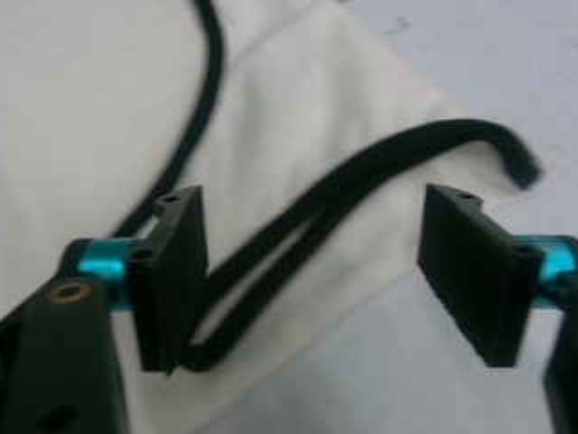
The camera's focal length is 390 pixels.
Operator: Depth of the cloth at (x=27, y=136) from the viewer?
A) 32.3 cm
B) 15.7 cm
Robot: B) 15.7 cm
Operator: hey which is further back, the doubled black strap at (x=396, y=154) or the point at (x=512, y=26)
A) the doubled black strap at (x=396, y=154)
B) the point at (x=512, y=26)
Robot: B) the point at (x=512, y=26)
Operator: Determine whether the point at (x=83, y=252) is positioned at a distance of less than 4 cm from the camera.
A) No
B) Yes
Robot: A) No
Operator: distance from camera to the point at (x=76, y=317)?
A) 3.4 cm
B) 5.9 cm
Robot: B) 5.9 cm
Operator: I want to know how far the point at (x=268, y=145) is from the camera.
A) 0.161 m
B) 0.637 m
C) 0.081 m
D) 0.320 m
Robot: A) 0.161 m
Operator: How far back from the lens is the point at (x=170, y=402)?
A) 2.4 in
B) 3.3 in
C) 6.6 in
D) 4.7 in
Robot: D) 4.7 in
